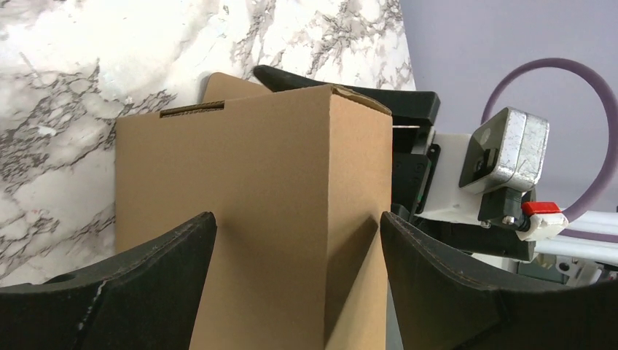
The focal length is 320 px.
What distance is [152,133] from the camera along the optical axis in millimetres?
189

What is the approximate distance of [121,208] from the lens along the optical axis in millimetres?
217

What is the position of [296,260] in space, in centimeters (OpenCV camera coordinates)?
(-0.6, 3.2, 12.5)

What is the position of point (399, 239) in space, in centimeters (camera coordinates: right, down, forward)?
(3.3, 2.3, 11.8)

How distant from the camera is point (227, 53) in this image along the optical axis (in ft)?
0.98

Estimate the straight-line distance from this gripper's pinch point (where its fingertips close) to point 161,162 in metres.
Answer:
0.09

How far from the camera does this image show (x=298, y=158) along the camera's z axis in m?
0.12

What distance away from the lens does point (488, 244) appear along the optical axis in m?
0.23

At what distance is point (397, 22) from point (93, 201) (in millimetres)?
621

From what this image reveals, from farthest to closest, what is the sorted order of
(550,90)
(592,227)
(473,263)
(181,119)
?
(550,90), (592,227), (181,119), (473,263)

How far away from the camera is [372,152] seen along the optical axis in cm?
14.6

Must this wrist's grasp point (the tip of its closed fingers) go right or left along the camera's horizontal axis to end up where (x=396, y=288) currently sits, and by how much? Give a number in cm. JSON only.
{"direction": "right", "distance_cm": 4.0}

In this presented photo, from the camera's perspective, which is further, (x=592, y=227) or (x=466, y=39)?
(x=466, y=39)

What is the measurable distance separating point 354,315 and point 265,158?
0.08m

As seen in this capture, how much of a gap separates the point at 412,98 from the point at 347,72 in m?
0.30

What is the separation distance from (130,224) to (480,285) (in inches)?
8.26

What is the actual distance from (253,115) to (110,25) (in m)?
0.16

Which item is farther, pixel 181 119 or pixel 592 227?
pixel 592 227

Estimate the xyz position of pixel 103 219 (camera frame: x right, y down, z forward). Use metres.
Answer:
(-0.146, 0.028, 0.220)

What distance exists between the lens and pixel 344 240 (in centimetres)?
12.8

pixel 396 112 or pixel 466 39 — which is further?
pixel 466 39

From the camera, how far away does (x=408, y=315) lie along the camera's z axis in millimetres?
109

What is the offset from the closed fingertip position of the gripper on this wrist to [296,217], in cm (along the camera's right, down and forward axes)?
(0.1, -0.3, -2.4)

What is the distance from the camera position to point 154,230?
0.611 feet

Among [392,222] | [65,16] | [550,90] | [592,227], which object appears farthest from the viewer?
[550,90]

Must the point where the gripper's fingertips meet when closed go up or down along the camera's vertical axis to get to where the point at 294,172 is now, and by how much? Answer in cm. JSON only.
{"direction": "up", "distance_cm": 2.1}

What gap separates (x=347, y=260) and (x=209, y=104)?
0.10m
